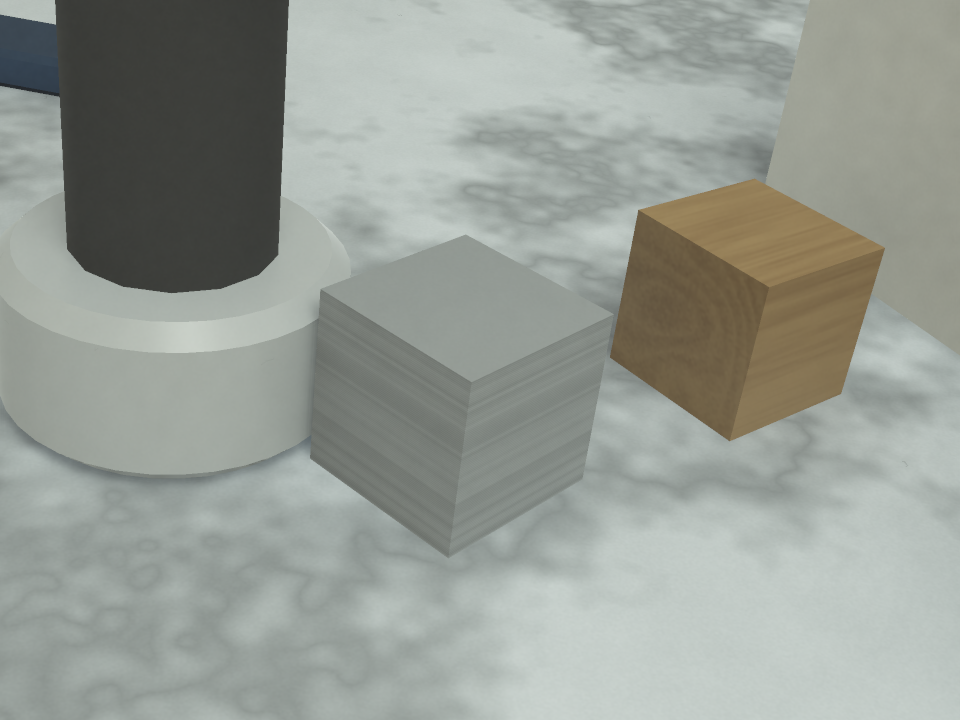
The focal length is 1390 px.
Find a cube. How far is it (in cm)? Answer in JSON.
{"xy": [743, 305], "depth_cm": 28.5}
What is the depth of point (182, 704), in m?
0.218
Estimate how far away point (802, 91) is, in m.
0.375
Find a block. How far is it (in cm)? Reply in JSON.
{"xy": [456, 389], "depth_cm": 23.8}
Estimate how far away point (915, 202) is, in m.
0.347
